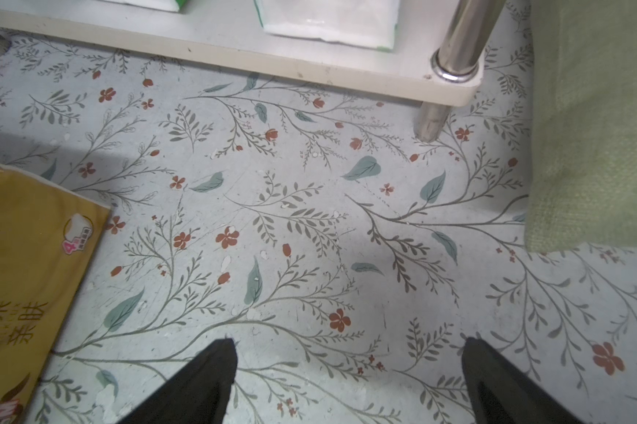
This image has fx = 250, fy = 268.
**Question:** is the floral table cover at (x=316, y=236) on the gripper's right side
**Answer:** Nope

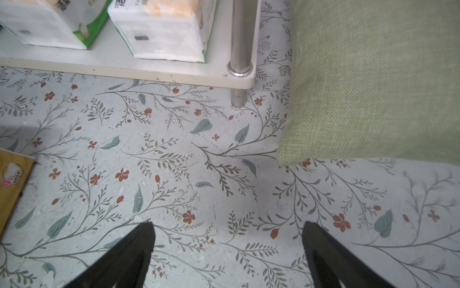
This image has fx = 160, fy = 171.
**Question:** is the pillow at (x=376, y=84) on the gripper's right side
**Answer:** Yep

